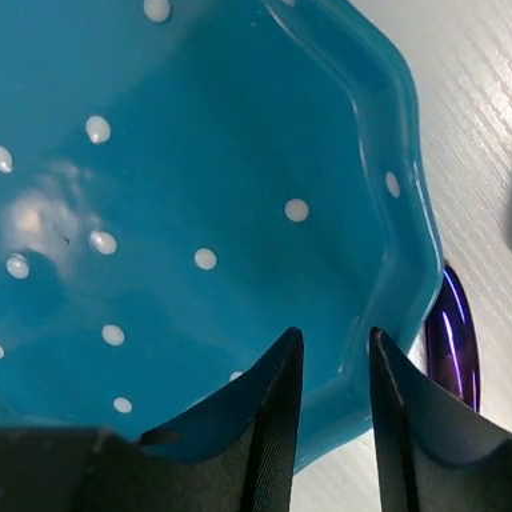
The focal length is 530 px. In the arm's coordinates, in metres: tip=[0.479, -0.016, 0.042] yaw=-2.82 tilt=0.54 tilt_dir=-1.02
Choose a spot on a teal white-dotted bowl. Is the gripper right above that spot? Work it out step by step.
Teal white-dotted bowl: at (166, 170)
Where the gripper would land: (335, 304)
Error right in the picture ≈ -0.050 m
Error up in the picture ≈ 0.043 m
Picture right, in the arm's axes = (cos(yaw), sin(yaw)) = (cos(-2.82), sin(-2.82)) = (-0.949, -0.316)
Picture up, in the arm's axes = (-sin(yaw), cos(yaw)) = (0.316, -0.949)
Move = error right × picture right + error up × picture up = -0.050 × (-0.949, -0.316) + 0.043 × (0.316, -0.949) = (0.061, -0.025) m
Target = tip + move = (0.479, -0.016) + (0.061, -0.025) = (0.540, -0.041) m
Length of the move = √(0.061² + (-0.025)²) = 0.066 m
Lined up (within 0.02 m)? 0.066 ≥ 0.02, so no
